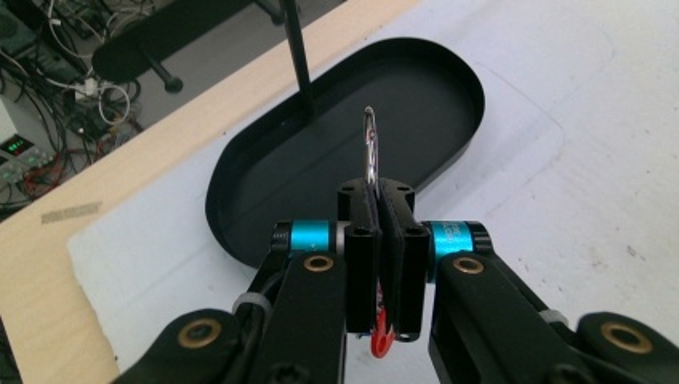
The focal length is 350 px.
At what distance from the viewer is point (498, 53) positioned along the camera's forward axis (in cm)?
38.8

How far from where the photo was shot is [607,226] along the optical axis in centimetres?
31.0

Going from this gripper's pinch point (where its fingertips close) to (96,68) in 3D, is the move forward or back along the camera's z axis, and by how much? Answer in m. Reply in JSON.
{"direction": "forward", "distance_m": 0.067}

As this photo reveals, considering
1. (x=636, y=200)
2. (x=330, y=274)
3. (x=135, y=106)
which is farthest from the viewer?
(x=135, y=106)

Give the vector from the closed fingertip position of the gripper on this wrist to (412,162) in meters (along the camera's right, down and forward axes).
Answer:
(0.063, -0.037, 0.234)

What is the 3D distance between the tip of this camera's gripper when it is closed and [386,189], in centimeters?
1.0

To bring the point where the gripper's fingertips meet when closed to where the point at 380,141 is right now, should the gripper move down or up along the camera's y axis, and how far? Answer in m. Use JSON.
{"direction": "up", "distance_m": 0.060}

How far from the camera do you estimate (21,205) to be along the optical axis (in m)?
1.036

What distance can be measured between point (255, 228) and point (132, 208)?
135 mm

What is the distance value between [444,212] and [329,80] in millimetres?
181

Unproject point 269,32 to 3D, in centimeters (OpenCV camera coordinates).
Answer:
(-26.9, -61.4, 133.3)

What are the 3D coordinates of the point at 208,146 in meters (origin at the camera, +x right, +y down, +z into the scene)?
(-0.141, -0.050, 0.375)

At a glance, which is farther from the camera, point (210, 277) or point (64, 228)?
point (64, 228)

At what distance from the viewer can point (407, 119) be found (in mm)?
366

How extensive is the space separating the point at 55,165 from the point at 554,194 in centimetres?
143.1

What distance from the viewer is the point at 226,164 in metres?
0.343

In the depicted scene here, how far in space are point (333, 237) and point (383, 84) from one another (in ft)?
1.081

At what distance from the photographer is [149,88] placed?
4.186 feet

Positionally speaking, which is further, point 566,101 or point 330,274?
point 566,101

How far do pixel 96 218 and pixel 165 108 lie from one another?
99.6 cm

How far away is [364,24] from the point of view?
440mm

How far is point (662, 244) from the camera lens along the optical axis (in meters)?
0.301

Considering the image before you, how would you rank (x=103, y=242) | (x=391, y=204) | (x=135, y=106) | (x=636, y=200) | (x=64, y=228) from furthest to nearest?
(x=135, y=106) > (x=64, y=228) > (x=103, y=242) > (x=636, y=200) > (x=391, y=204)

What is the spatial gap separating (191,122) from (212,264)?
18.2cm

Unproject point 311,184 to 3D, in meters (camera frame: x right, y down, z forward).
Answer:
(-0.028, -0.007, 0.348)

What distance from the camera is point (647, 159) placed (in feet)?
1.084

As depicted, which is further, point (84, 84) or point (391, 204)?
point (84, 84)
